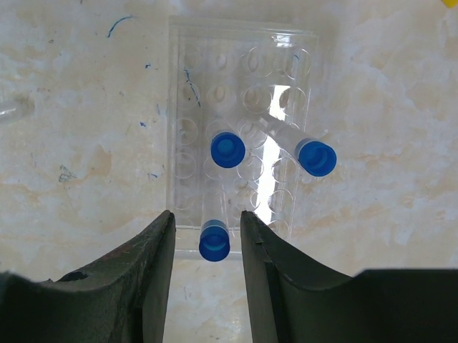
Suppose the camera faces due south. Is the blue cap at (227, 143) on the west or east side of the blue lid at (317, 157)?
east
If the wrist camera rolled 180 degrees about its lens axis, on which side of the blue cap at (227, 143) would the blue lid appear, right or left?
left
